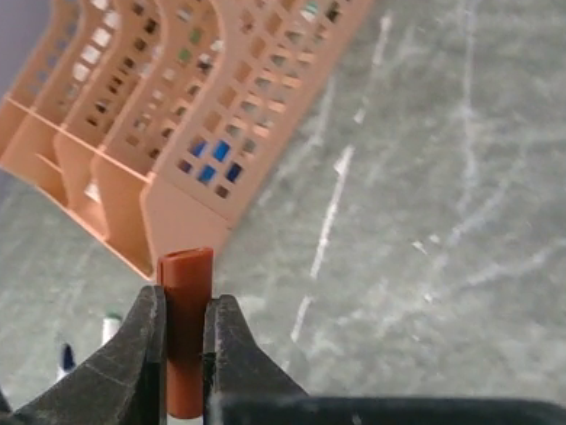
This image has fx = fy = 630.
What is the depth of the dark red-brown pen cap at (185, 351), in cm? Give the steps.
True size ≈ 3.9 cm
Opposite edges: (185, 251), (185, 418)
Apparent size = 418 - 251 = 167 px
Depth = focal length × true size / apparent size = 630 × 3.9 / 167 = 14.7 cm
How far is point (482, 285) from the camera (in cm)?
34.4
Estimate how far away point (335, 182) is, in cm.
44.3
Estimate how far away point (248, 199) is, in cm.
49.0
